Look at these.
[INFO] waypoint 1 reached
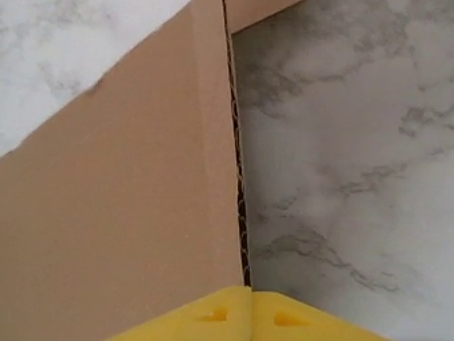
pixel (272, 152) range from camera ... 242 millimetres
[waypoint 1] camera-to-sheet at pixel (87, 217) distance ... 328 millimetres
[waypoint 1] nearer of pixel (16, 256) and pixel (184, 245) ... pixel (184, 245)
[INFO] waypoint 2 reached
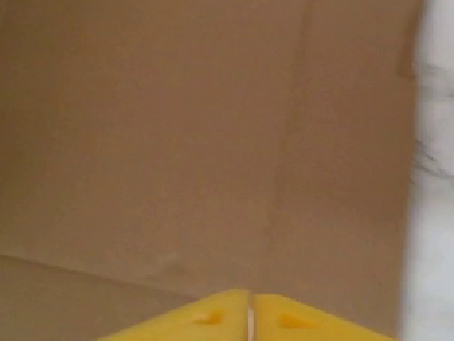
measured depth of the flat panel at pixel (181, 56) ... 230 millimetres
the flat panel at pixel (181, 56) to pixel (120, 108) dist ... 36 millimetres
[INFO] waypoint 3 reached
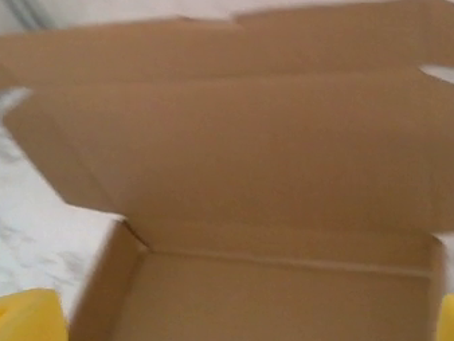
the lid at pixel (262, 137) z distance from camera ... 343 millimetres
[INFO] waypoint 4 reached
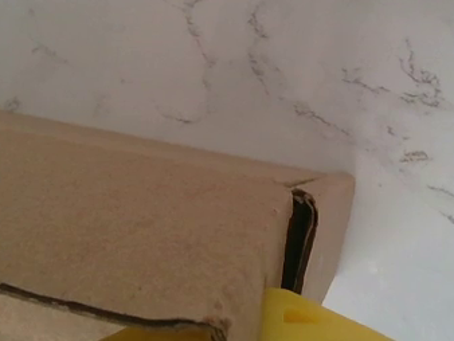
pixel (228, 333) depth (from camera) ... 76 millimetres
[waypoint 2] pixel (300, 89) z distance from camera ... 207 millimetres
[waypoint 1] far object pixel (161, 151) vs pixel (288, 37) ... pixel (161, 151)
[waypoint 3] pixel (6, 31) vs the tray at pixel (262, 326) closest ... the tray at pixel (262, 326)
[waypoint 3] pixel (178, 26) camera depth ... 284 millimetres
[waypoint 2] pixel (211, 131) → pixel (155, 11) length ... 67 millimetres
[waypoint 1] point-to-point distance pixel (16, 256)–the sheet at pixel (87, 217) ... 92 millimetres
